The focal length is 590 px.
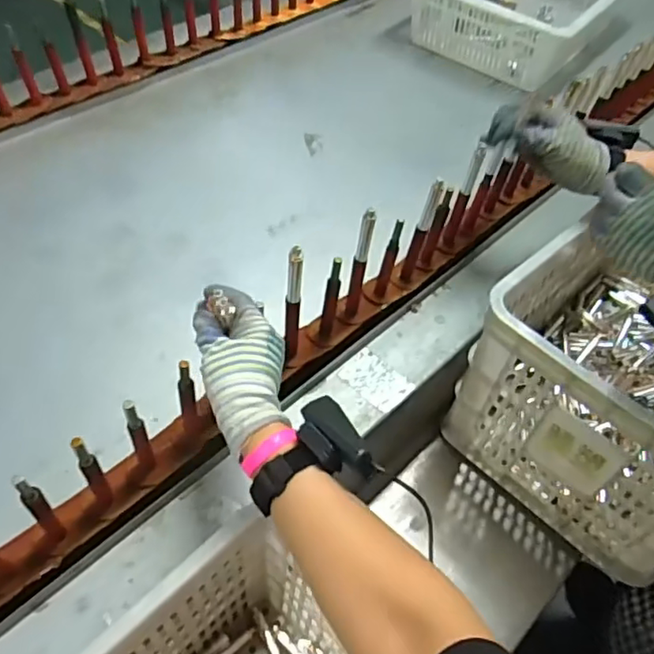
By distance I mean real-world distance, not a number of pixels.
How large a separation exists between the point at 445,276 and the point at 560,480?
31.4cm

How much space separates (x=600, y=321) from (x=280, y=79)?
0.730 metres

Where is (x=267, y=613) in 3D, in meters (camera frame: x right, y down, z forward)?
(-0.072, 0.347, 0.705)

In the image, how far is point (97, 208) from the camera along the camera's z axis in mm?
902

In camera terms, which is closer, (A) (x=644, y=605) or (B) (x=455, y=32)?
(A) (x=644, y=605)

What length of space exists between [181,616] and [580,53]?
1.393 meters

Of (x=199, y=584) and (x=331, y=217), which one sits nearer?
(x=199, y=584)

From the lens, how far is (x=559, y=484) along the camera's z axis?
76.8 cm

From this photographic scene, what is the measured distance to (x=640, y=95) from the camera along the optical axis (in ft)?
3.848

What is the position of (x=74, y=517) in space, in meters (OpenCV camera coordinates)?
(-0.247, 0.187, 0.572)

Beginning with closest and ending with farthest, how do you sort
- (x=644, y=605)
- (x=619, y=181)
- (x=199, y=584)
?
1. (x=199, y=584)
2. (x=619, y=181)
3. (x=644, y=605)

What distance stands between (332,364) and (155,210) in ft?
1.270

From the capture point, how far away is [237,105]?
110.2cm

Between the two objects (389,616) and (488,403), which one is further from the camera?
(488,403)

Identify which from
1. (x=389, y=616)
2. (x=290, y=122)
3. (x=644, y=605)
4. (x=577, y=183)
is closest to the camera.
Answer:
(x=389, y=616)

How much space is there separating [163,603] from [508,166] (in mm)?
717

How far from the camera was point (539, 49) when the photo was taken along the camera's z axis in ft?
3.797

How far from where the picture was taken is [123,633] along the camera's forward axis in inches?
18.03

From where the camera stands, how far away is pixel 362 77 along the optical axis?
1138 mm

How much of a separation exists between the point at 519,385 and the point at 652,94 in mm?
808

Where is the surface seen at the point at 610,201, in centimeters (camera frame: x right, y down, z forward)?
(27.9, -12.3, 59.2)

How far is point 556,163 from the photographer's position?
29.15 inches

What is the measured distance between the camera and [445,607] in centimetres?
35.2
